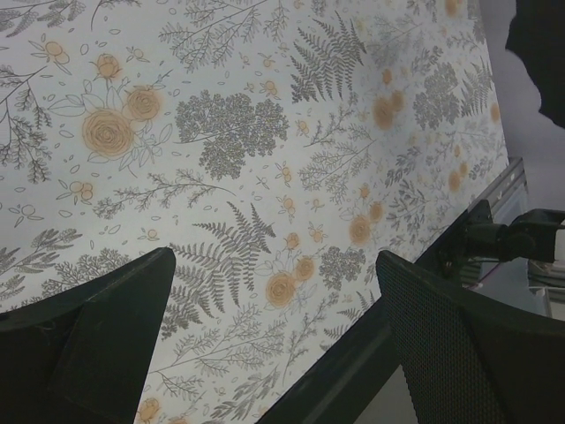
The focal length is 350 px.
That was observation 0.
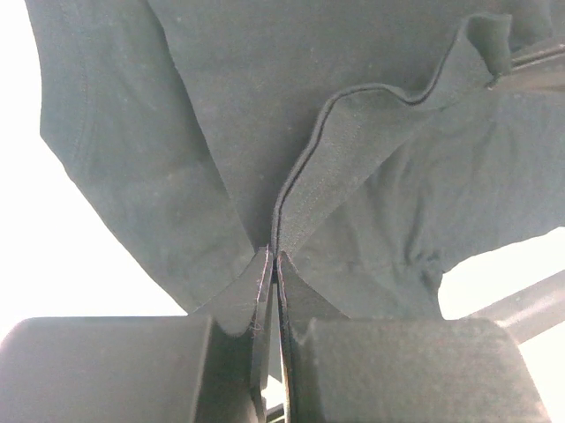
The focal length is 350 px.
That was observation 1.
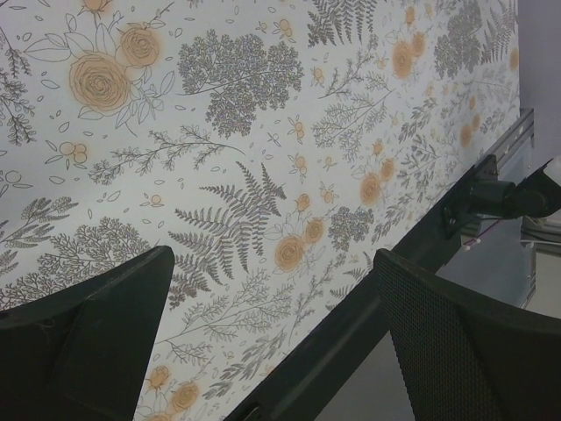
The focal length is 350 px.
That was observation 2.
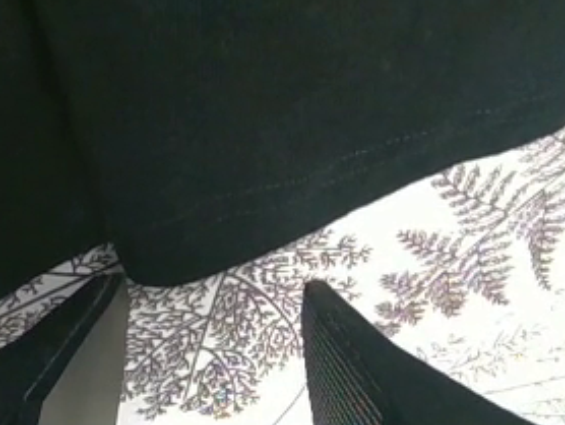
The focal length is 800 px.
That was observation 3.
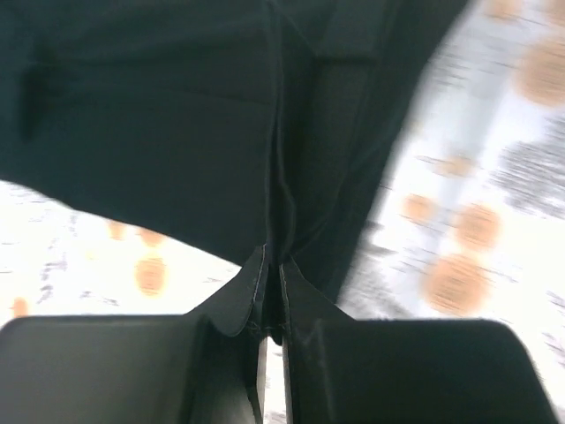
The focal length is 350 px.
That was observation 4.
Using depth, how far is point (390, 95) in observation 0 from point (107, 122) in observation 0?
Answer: 38.7 cm
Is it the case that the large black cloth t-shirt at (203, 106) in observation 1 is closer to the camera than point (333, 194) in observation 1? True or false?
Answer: false
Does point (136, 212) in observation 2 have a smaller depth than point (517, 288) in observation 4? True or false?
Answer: false
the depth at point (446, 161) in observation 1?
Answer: 30.4 cm
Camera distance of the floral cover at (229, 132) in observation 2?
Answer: 30.8 cm
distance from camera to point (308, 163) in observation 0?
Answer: 41.5 cm
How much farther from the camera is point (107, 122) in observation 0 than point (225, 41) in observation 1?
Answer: 8.5 cm
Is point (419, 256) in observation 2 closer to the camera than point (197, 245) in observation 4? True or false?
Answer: false
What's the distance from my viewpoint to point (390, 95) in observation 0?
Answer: 50.1 cm
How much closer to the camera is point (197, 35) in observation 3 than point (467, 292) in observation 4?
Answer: 11.5 cm
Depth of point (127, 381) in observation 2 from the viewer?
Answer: 10.7 cm
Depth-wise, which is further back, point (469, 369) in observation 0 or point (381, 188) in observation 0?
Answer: point (381, 188) in observation 0
